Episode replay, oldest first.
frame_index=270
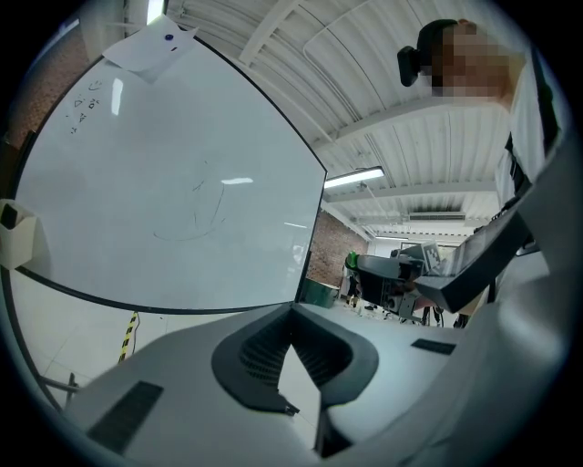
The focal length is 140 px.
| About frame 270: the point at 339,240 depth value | 4.42 metres |
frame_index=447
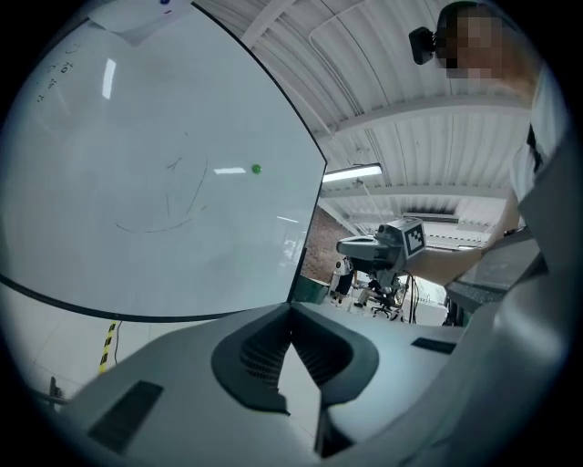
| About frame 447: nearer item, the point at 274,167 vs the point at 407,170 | The point at 274,167 |
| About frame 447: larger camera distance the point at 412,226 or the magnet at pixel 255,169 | The magnet at pixel 255,169 |
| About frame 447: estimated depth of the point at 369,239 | 0.28 metres |
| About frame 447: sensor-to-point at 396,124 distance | 1.35 metres |
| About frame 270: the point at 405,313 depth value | 0.17 metres |
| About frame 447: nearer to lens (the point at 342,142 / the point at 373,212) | The point at 342,142 |
